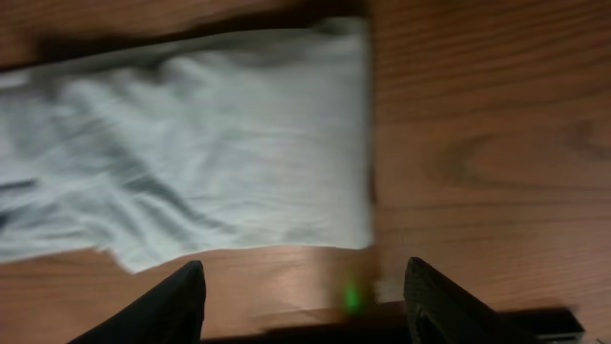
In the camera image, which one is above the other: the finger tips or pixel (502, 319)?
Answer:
the finger tips
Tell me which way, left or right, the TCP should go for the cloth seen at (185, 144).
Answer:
left
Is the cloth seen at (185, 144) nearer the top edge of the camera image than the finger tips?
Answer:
yes
